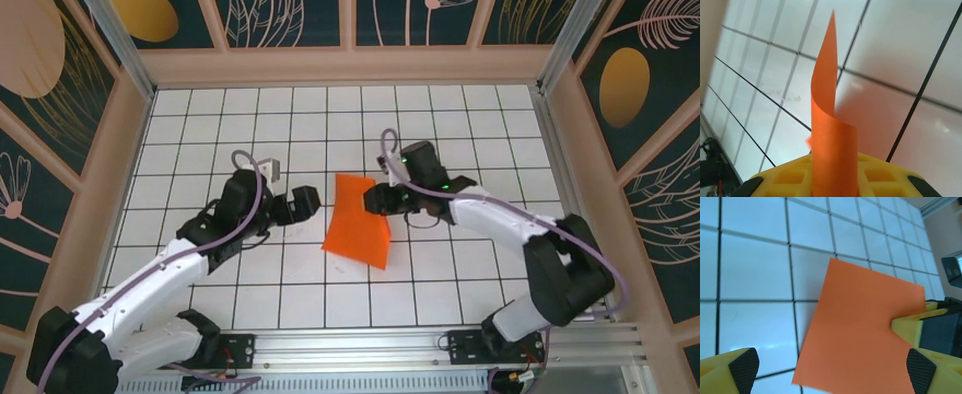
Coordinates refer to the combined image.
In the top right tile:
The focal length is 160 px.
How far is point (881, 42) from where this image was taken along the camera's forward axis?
187 millimetres

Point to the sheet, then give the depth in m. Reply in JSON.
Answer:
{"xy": [833, 140], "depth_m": 0.050}

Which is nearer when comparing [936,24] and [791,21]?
[936,24]

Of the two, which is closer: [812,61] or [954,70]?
[954,70]

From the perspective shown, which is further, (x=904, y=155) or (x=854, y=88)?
(x=854, y=88)

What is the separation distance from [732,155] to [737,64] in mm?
230

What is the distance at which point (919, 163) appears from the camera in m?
0.154

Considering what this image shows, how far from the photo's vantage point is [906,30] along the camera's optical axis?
0.171 m

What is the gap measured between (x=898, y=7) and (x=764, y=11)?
0.302 m

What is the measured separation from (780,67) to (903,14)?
21.9 centimetres

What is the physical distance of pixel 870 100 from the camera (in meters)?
0.190

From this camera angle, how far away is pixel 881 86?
0.183 metres

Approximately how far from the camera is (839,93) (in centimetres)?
21.7

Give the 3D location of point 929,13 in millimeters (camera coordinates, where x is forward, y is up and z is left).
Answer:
(159, 86, -98)

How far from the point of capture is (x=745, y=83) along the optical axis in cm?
38.4

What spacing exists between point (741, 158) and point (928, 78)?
1.299 feet

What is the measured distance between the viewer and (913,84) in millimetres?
163

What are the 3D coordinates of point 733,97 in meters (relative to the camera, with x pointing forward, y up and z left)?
(0.417, 0.006, 0.254)
